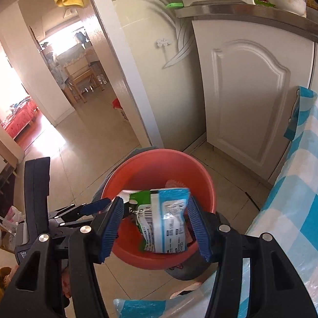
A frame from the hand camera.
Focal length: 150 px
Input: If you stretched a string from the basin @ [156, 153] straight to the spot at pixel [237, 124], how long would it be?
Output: 42.7 cm.
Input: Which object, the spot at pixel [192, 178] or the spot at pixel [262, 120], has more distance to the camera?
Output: The spot at pixel [262, 120].
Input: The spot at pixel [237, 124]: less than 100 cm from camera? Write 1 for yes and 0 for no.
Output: 1
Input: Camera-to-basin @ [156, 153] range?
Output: 31.2 cm.
